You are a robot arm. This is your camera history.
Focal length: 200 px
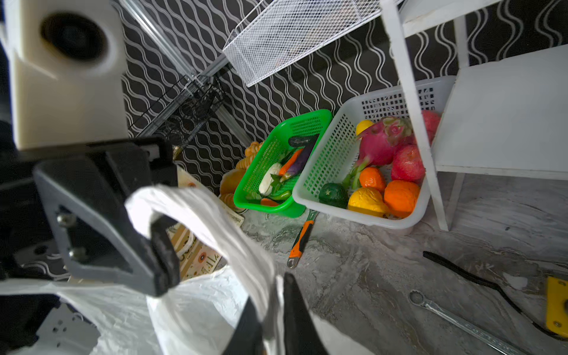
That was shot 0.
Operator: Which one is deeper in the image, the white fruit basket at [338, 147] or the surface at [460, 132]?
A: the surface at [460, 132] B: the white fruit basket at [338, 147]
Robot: B: the white fruit basket at [338, 147]
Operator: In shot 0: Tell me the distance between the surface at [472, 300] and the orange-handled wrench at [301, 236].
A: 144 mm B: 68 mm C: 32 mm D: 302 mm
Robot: D: 302 mm
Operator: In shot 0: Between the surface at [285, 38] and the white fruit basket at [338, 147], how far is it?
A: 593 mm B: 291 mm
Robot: B: 291 mm
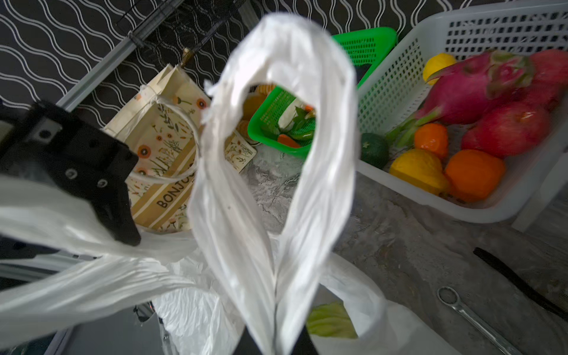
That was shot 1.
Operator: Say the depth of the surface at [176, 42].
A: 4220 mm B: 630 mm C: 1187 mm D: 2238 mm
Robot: B: 630 mm
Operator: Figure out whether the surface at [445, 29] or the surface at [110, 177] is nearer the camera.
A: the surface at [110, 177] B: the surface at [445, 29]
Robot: A: the surface at [110, 177]
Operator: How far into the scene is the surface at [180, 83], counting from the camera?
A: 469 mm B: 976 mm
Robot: A: 469 mm
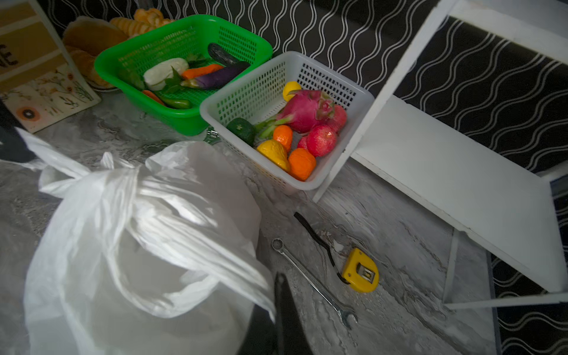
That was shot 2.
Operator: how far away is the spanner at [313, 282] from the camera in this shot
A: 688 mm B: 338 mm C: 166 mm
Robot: B: 338 mm
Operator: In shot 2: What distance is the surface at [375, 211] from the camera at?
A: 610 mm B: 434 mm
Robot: B: 434 mm
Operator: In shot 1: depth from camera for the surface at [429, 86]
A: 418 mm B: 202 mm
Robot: A: 418 mm
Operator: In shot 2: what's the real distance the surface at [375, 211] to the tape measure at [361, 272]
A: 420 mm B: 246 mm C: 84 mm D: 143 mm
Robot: D: 143 mm
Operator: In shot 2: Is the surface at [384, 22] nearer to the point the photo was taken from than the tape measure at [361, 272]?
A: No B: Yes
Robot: A: No
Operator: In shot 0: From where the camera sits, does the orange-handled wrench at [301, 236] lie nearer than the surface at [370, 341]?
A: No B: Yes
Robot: A: No
